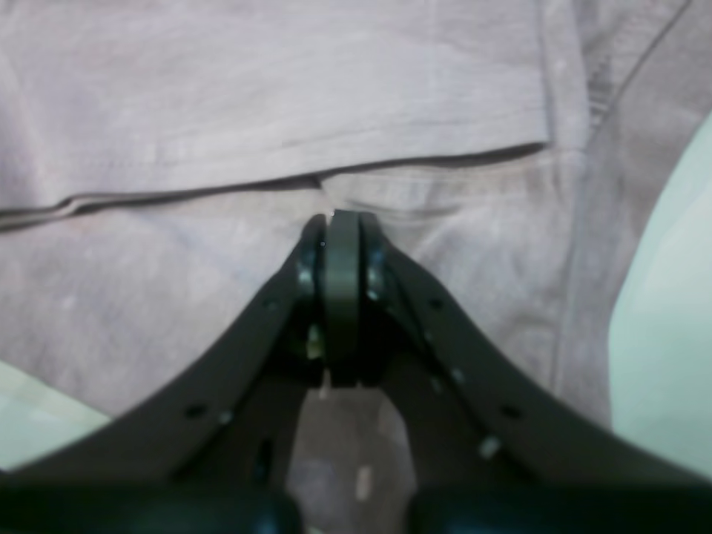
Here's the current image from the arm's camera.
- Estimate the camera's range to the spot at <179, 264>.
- 141 millimeters.
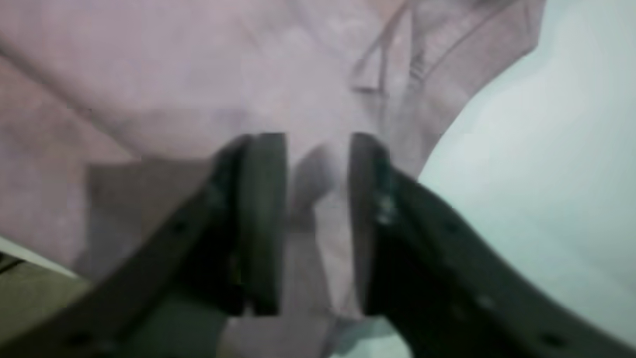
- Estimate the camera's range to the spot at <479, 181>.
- 195 millimeters.
